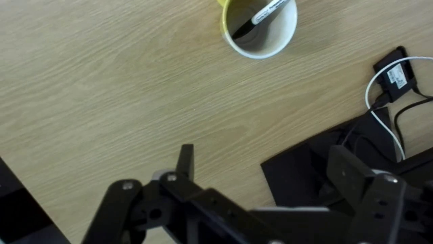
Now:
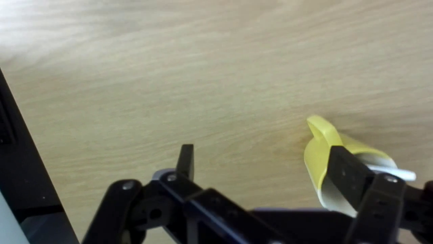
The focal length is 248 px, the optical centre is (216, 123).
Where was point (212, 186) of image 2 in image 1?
[152, 94]
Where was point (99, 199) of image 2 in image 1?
[39, 140]
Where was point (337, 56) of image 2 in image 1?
out of view
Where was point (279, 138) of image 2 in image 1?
[201, 24]
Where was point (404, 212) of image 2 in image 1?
on the gripper
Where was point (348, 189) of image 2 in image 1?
on the gripper
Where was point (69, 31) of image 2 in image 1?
out of view
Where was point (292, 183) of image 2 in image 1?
[229, 70]
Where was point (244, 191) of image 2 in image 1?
[186, 92]
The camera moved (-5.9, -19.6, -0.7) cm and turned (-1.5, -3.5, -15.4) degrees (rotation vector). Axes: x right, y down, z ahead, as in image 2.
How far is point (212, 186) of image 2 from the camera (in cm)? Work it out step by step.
In image 1: (152, 94)
Lens distortion: small
Without the rotation = (152, 94) rotated by (1.5, 3.5, 15.4) degrees = (178, 74)
Parallax in y = 74 - 186 = -112 px
Pixels from centre = 74 - 123 = -49 px
Depth = (focal length × move down - pixels from centre × move ahead) / parallax = (248 × (-19.6) - (-49) × (-0.7)) / (-112) = (-4860.8 - 34.3) / (-112) = -4895.1 / (-112) = 43.7 cm
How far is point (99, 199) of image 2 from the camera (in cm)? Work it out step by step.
In image 1: (39, 140)
Lens distortion: small
Without the rotation = (39, 140) rotated by (1.5, 3.5, 15.4) degrees = (63, 89)
Parallax in y = 89 - 199 = -110 px
Pixels from centre = 89 - 123 = -34 px
Depth = (focal length × move down - pixels from centre × move ahead) / parallax = (248 × (-19.6) - (-34) × (-0.7)) / (-110) = (-4860.8 - 23.8) / (-110) = -4884.6 / (-110) = 44.4 cm
